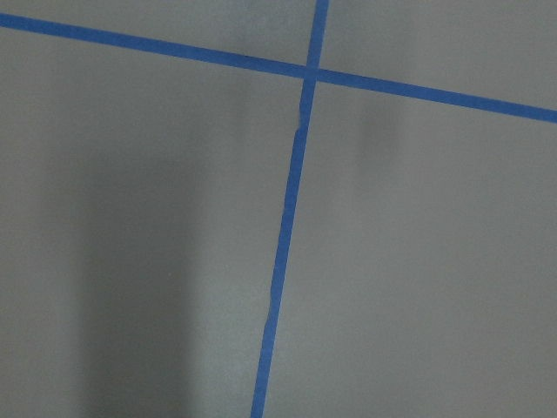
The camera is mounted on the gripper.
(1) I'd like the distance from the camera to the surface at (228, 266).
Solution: Approximately 32.5 centimetres.
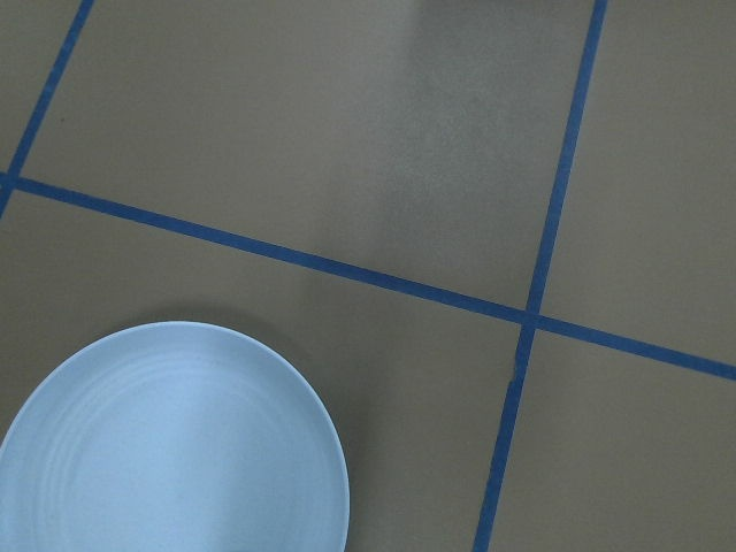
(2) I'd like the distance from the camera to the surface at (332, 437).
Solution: Approximately 34.1 centimetres.
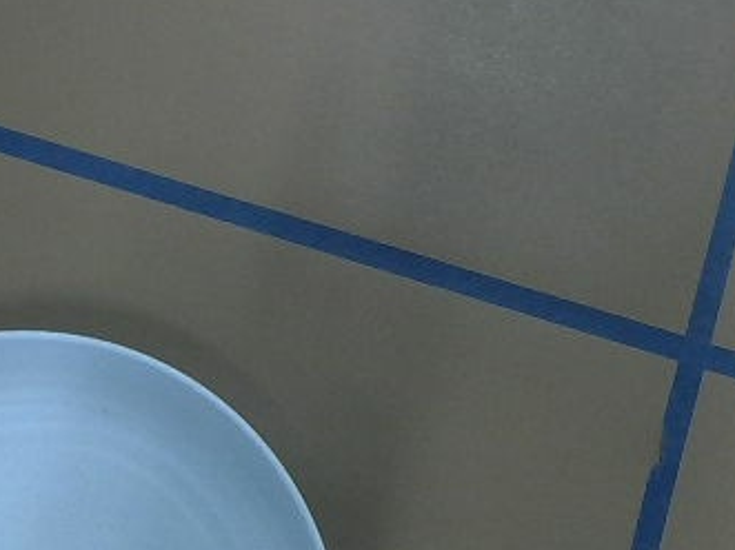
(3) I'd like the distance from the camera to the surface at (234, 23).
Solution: Approximately 41.3 centimetres.
